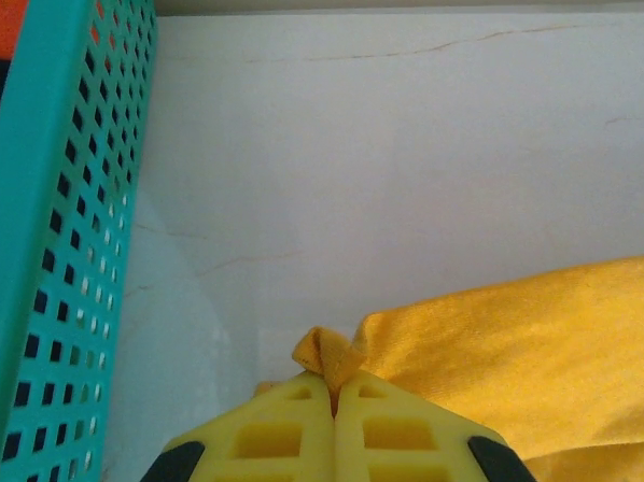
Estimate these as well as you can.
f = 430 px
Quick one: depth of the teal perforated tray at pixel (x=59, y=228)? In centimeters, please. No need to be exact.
About 11 centimeters from the camera.
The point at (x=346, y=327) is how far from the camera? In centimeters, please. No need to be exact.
Close to 17 centimeters.
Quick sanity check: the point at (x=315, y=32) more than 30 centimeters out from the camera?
no
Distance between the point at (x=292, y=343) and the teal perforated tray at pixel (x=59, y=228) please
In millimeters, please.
That's roughly 92 millimeters.
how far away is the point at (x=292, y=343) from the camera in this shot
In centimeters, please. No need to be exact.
It's about 17 centimeters away.
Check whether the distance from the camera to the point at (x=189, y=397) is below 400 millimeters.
yes
